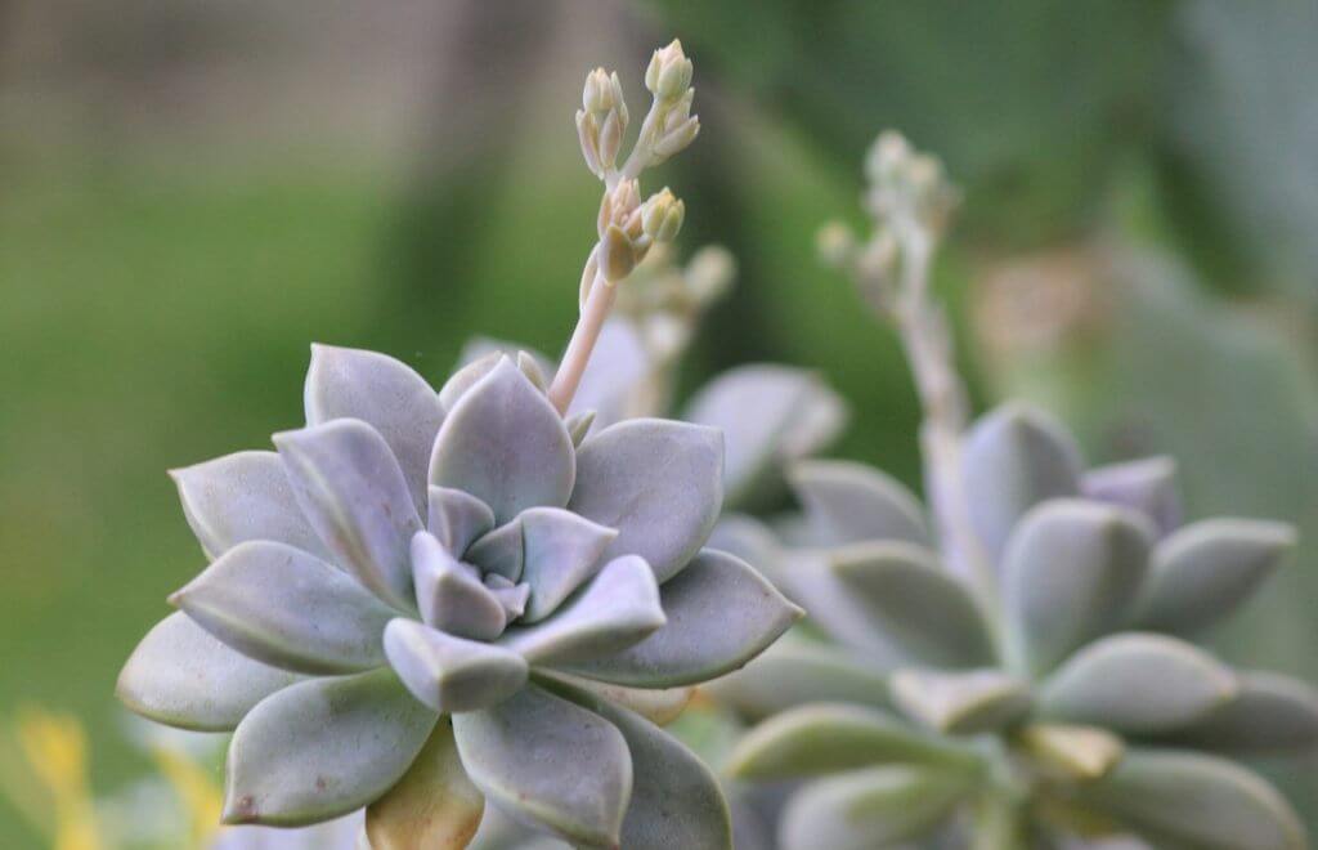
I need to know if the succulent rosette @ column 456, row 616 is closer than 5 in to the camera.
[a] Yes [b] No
b
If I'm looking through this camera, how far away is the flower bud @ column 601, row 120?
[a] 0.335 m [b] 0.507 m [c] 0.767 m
a
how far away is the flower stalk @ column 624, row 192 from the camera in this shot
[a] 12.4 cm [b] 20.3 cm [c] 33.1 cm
c
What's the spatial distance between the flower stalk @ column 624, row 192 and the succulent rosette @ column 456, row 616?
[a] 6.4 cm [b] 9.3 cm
a
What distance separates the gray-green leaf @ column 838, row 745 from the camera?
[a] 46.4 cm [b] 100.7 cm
a
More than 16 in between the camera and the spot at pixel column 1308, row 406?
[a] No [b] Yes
b
